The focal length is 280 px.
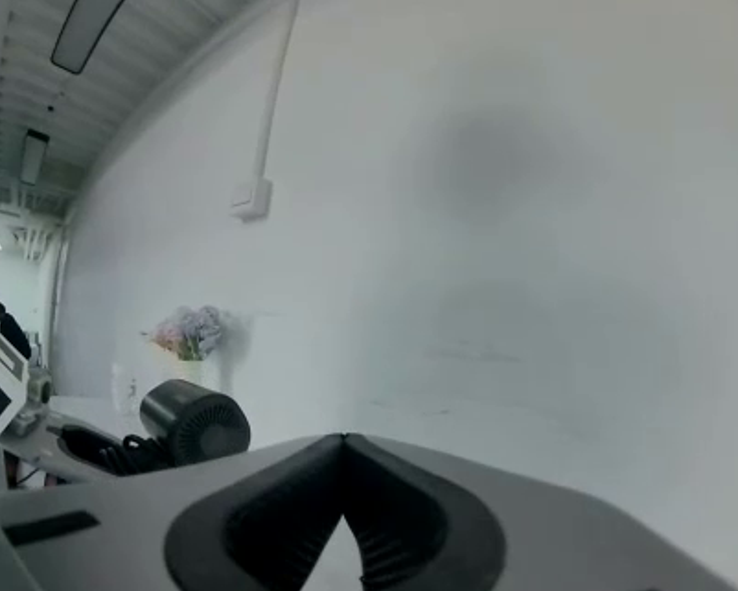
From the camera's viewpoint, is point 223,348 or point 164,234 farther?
point 164,234

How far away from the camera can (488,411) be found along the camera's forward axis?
14.66 inches

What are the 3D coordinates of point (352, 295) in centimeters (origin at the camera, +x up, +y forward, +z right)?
(0.0, 49.3, -2.9)

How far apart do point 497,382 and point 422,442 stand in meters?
0.149

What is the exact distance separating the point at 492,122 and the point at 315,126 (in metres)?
0.393

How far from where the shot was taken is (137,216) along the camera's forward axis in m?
0.991

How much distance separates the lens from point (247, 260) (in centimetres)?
62.2

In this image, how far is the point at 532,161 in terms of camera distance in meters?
0.394

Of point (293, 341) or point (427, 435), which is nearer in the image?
point (427, 435)

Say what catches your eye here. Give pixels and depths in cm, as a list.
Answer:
- dryer (199, 426): 18.4 cm

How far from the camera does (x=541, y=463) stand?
32.6 centimetres

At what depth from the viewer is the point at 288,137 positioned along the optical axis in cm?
63.2

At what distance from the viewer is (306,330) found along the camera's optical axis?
524 mm

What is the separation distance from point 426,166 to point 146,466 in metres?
0.553

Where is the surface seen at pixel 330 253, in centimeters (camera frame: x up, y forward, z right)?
(8.1, 52.6, -7.3)

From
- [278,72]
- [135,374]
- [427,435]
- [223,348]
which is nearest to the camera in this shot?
[427,435]

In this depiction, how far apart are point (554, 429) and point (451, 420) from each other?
14.9 centimetres

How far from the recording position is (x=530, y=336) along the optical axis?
1.202ft
